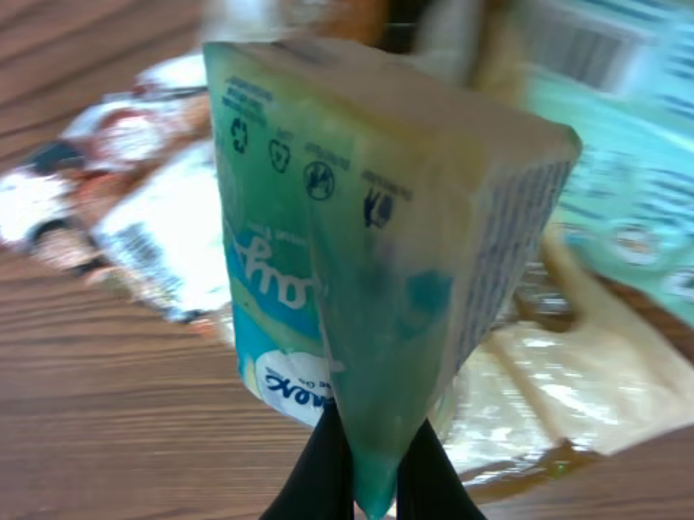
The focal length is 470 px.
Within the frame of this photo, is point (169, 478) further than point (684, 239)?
Yes

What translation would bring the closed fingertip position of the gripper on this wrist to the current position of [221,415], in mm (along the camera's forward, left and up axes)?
(126, 64, -37)

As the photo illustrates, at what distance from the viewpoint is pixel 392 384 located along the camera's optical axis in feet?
0.228

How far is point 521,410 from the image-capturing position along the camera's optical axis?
17.6 cm

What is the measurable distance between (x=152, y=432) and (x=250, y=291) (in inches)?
7.41

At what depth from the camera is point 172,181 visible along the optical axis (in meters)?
0.128

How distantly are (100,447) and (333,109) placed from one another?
0.831ft

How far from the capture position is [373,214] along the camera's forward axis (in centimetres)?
6.1

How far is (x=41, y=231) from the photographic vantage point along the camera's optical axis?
0.147 m

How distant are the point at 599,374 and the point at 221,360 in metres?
0.149

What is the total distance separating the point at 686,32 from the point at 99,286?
211mm

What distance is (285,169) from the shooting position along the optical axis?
67 mm

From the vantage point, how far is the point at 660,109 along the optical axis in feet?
0.389

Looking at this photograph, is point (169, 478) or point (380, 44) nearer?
point (380, 44)

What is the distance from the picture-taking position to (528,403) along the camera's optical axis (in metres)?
0.174

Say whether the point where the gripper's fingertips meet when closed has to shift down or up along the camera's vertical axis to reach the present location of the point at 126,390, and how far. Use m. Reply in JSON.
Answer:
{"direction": "down", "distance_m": 0.026}

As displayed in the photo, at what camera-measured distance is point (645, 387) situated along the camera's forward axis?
0.162 m

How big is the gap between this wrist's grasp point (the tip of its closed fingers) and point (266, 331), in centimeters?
3.1

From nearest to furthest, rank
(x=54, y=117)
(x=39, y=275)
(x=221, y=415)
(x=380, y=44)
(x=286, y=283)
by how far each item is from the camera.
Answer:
(x=286, y=283)
(x=380, y=44)
(x=54, y=117)
(x=39, y=275)
(x=221, y=415)

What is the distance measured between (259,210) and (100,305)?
0.502ft

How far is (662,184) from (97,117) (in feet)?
0.520

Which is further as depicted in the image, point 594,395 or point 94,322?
point 94,322

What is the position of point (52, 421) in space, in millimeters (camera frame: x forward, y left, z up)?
(244, 146, -81)

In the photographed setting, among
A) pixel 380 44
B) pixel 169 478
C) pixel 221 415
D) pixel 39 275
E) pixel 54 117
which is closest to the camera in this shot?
pixel 380 44

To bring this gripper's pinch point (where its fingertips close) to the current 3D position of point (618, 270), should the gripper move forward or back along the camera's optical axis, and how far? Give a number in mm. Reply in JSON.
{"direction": "forward", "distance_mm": 49}

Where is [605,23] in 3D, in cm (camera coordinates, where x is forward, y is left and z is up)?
(11.4, -6.6, 6.1)

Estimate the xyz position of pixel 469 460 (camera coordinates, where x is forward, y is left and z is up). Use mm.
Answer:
(191, -51, -83)
